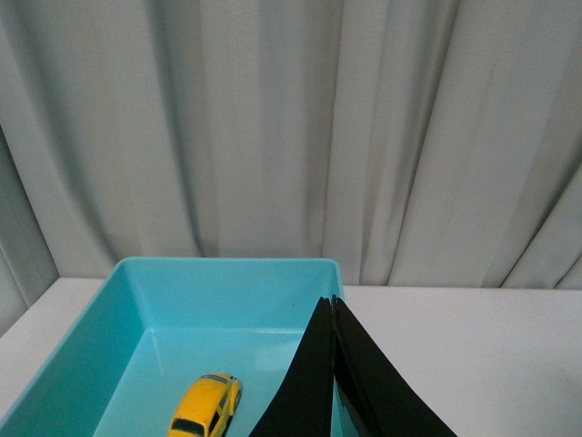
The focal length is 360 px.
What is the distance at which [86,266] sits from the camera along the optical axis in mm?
518

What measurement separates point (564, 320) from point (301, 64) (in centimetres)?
45.5

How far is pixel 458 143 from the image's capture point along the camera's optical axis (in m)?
0.39

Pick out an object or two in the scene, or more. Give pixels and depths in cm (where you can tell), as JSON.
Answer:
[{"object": "turquoise bin", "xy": [227, 270]}, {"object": "yellow beetle toy", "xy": [205, 406], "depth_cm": 30.5}]

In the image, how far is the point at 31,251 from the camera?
1.564ft

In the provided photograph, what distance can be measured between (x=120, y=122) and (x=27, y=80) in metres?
0.09

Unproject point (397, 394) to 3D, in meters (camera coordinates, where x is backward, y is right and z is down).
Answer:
(-0.066, 0.019, 0.031)

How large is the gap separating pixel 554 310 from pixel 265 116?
0.45 metres

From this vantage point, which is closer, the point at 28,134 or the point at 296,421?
the point at 296,421

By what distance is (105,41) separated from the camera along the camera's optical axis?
1.133 feet

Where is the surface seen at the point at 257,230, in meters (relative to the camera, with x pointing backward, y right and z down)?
(-0.467, -0.042, 0.009)

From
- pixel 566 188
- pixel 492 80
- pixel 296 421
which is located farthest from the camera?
pixel 566 188

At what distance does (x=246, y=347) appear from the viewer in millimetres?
422

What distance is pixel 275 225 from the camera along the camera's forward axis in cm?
46.2

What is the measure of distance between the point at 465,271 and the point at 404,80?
0.28m

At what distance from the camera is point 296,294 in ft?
1.37

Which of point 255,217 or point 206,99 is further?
point 255,217

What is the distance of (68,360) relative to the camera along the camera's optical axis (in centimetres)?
30.4
